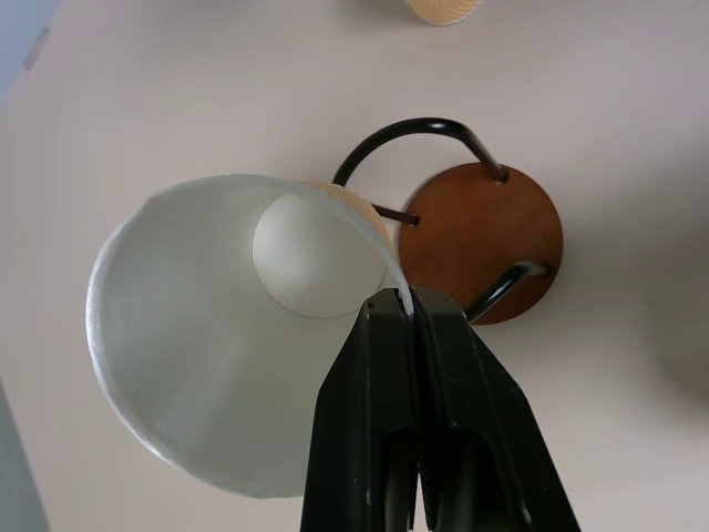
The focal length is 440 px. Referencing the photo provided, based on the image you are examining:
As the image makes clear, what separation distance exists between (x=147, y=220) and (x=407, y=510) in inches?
2.61

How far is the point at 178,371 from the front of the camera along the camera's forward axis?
103 mm

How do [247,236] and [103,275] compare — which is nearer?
[103,275]

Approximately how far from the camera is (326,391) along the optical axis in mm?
67

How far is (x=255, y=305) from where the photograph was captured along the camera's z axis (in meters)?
0.16

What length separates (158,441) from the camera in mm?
89

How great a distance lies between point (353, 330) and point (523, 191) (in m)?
0.21

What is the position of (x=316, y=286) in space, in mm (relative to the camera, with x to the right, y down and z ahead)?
(-15, 7, 165)

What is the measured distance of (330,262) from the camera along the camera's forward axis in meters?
0.16

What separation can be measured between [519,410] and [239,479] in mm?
59

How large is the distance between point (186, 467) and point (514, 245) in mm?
212

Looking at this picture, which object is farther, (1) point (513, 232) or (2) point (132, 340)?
(1) point (513, 232)

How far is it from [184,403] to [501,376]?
2.77 inches

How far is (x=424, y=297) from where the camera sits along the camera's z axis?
0.08 metres

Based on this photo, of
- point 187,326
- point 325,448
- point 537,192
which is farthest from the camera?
point 537,192

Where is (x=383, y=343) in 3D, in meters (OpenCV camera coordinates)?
(0.005, 0.012, 0.070)

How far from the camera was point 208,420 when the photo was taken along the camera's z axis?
100mm

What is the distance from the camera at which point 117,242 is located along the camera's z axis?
0.258 feet

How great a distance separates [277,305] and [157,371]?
0.07 m

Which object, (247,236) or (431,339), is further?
(247,236)

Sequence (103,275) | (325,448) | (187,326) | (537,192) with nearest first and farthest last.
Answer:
(325,448), (103,275), (187,326), (537,192)

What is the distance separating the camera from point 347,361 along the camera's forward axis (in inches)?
2.75

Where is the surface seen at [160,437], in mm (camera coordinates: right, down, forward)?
(-40, 35, 89)
